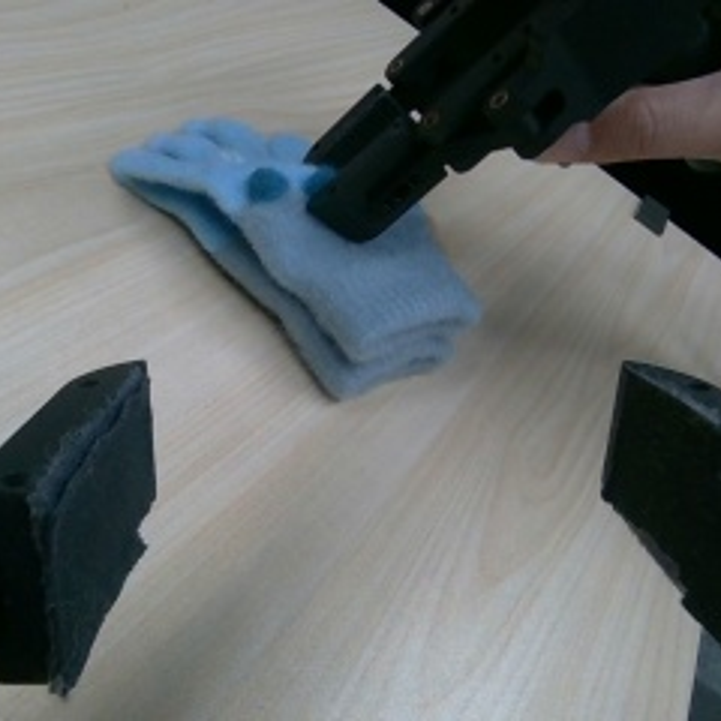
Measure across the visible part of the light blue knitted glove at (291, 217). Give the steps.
Physical size ≈ 13.2 cm
Edge pixels: (195, 120), (436, 364)
Apparent size = √((436 − 195)² + (364 − 120)²) = 343 px
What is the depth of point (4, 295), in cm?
18.1
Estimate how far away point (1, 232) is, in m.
0.194
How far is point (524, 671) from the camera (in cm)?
17.4
